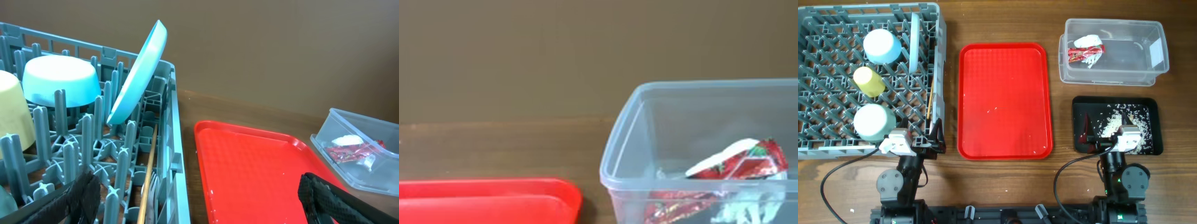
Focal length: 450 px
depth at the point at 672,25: 582 millimeters
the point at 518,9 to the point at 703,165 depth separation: 191 millimeters
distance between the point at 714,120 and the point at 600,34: 228 millimeters
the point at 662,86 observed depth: 434 millimeters
